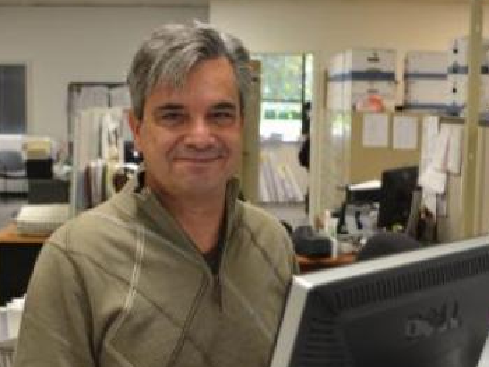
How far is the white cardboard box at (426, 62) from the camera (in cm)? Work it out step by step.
Edge pixels: (404, 62), (449, 62)
Physical size ≈ 35.3 cm
Apparent size = 449 − 404 = 45 px
Focal length ≈ 770 px
Distance from the camera = focal length × physical size ÷ apparent size = 770 × 35.3 ÷ 45 = 604.0 cm
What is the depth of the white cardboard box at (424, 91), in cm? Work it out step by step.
Edge pixels: (404, 91), (449, 91)
Physical size ≈ 34.8 cm
Apparent size = 449 − 404 = 45 px
Distance from the camera = focal length × physical size ÷ apparent size = 770 × 34.8 ÷ 45 = 595.5 cm
